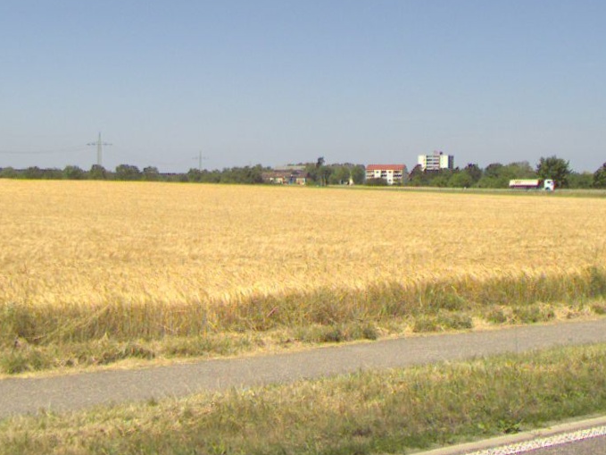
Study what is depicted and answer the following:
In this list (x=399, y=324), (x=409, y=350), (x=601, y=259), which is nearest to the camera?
(x=409, y=350)

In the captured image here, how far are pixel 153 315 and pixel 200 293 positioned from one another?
76cm

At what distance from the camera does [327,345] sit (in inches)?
442

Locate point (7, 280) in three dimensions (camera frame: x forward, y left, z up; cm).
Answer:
(1231, 424, -73)

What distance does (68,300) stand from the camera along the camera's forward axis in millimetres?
11443

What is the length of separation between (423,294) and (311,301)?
2.34m

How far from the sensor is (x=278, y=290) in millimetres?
13477

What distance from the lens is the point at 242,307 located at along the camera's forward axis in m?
13.1

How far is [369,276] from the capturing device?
14481 millimetres

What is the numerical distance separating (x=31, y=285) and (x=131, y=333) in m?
1.75

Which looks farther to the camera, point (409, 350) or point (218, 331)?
point (218, 331)

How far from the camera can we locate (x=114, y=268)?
46.1ft

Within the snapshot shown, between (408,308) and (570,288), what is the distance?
411 centimetres

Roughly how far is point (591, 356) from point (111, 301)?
6238 mm

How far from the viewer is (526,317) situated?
45.8 feet

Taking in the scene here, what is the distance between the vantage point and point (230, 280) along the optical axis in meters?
13.1

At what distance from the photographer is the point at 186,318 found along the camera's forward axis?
12465 mm

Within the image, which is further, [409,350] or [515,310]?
[515,310]

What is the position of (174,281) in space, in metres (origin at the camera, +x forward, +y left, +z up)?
(13.25, 1.96, -0.78)

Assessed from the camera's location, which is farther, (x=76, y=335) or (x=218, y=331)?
(x=218, y=331)

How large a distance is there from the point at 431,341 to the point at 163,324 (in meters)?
3.72

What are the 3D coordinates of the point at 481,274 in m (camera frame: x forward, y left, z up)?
(16.00, -3.11, -0.79)

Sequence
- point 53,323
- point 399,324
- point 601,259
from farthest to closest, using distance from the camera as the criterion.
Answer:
1. point 601,259
2. point 399,324
3. point 53,323
